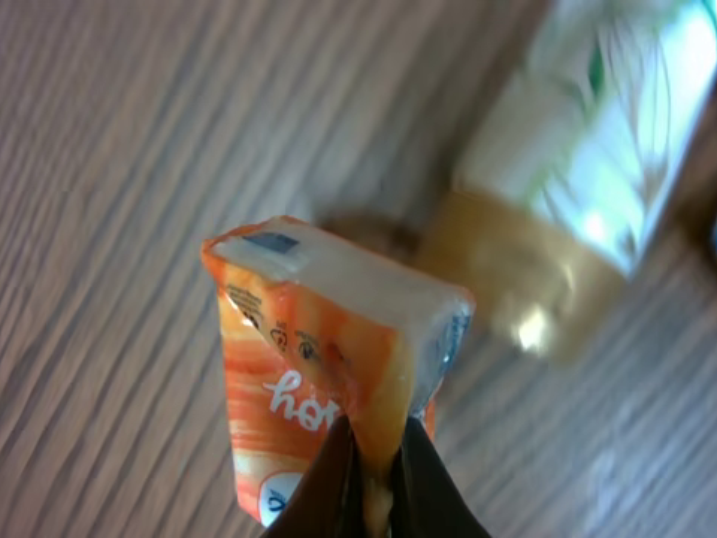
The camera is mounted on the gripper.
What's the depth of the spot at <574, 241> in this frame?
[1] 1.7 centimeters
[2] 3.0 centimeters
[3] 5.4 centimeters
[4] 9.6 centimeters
4
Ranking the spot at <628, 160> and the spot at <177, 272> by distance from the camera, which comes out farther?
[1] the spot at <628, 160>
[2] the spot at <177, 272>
2
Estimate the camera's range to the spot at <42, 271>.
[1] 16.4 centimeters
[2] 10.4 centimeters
1
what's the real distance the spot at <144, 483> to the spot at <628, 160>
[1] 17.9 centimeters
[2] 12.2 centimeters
1
